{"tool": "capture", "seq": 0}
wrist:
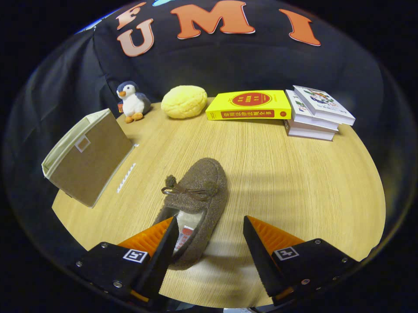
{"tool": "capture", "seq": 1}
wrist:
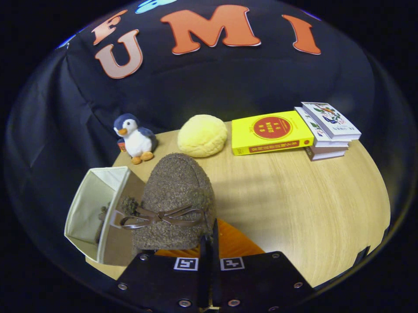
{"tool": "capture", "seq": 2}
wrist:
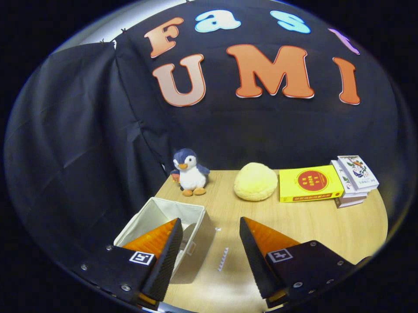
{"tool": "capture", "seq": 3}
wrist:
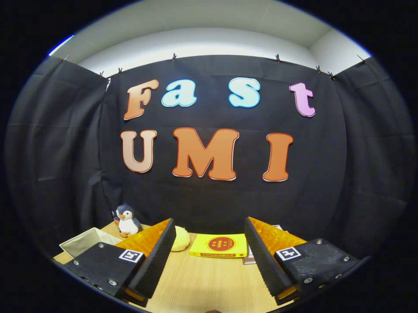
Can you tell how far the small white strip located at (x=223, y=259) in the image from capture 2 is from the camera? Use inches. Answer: 12.4
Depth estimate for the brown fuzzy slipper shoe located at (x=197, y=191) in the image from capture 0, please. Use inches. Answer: 7.8
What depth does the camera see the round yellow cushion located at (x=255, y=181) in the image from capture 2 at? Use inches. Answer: 18.3
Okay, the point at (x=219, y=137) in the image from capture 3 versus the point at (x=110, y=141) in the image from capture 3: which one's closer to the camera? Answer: point at (x=219, y=137) in the image from capture 3
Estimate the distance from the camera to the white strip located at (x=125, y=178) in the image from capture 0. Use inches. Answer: 13.3
